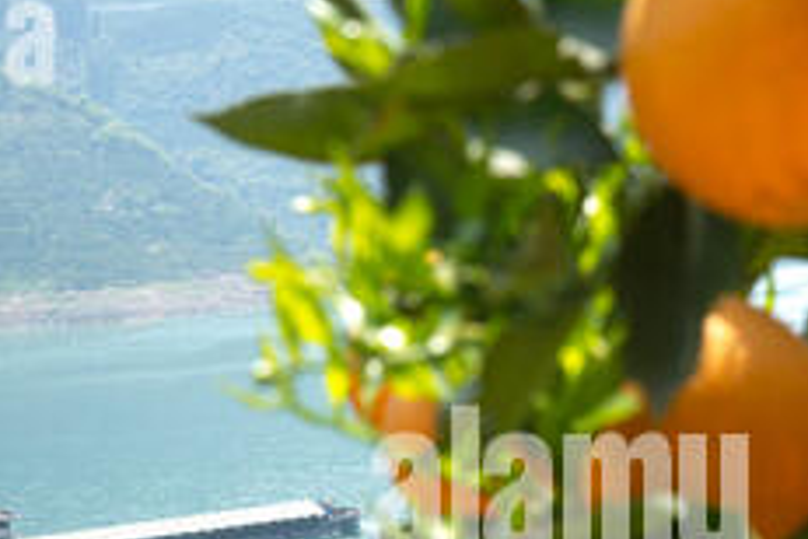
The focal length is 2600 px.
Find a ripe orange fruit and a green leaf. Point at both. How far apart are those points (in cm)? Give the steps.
Ripe orange fruit: at (750, 407), depth ~ 85.3 cm
Green leaf: at (673, 288), depth ~ 82.6 cm
Offset in the image plane ~ 4.5 cm
Depth offset = 85.3 - 82.6 = 2.7 cm
Distance = sqrt(offset in the image plane**2 + depth offset**2) = sqrt(4.5**2 + 2.7**2) = 5.2 cm
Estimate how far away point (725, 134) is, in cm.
78.3
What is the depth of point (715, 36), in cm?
77.8
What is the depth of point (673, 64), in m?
0.785
